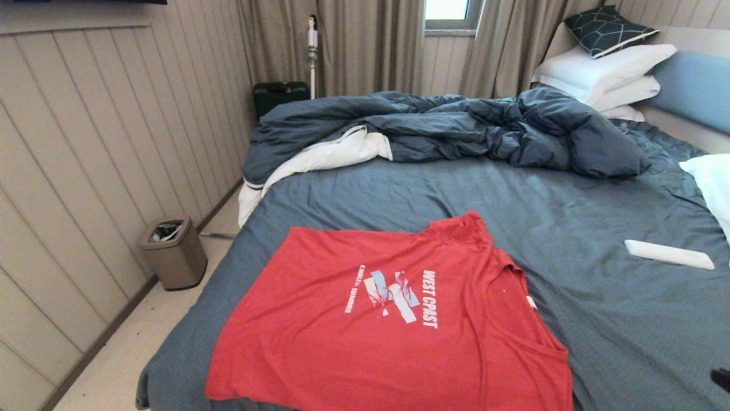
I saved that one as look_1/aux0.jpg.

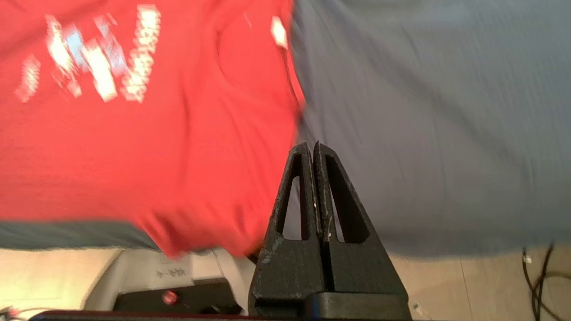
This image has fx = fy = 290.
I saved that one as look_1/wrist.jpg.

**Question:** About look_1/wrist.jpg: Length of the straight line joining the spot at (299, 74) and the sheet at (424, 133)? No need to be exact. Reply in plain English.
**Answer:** It comes to 0.15 meters.

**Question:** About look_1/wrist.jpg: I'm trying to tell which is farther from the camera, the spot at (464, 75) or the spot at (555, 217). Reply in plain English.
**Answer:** The spot at (464, 75) is farther.

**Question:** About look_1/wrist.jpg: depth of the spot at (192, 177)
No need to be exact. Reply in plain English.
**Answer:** It's roughly 0.32 meters from the lens.

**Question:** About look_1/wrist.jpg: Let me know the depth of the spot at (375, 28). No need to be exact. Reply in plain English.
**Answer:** Looks like 0.32 meters.

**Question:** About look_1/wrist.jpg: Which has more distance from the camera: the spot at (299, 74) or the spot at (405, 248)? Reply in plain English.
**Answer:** the spot at (299, 74)

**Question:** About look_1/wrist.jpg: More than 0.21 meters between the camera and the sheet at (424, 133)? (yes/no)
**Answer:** Yes

